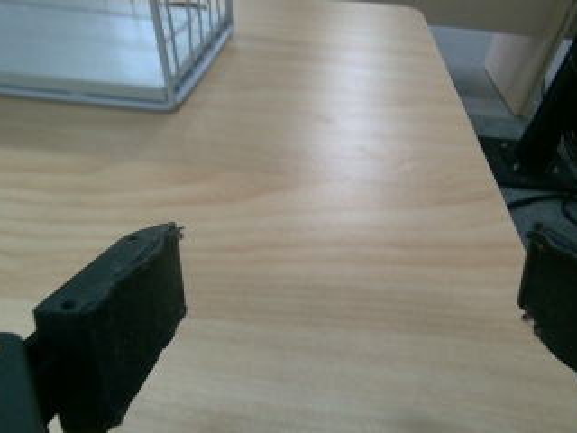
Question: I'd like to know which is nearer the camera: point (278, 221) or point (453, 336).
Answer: Point (453, 336)

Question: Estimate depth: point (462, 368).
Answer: 125mm

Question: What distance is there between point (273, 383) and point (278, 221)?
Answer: 72mm

